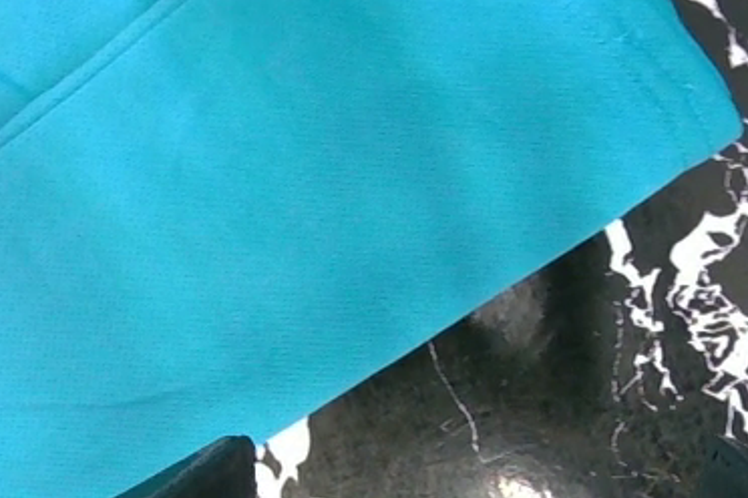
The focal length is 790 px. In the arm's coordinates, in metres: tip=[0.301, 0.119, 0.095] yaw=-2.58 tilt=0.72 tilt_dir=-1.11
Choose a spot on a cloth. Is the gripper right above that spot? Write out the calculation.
Cloth: pixel (196, 137)
Going straight down, the gripper lands at: (453, 375)
Offset right in the image ≈ -0.069 m
Offset up in the image ≈ 0.069 m
Image right, in the arm's axes = (cos(yaw), sin(yaw)) = (cos(-2.58), sin(-2.58)) = (-0.846, -0.533)
Image up, in the arm's axes = (-sin(yaw), cos(yaw)) = (0.533, -0.846)
Move = offset right × image right + offset up × image up = -0.069 × (-0.846, -0.533) + 0.069 × (0.533, -0.846) = (0.095, -0.022) m
New position = tip + move = (0.301, 0.119) + (0.095, -0.022) = (0.396, 0.097) m
Distance to move = √(0.095² + (-0.022)²) = 0.098 m
Lined up (within 0.02 m)? 0.098 ≥ 0.02, so no
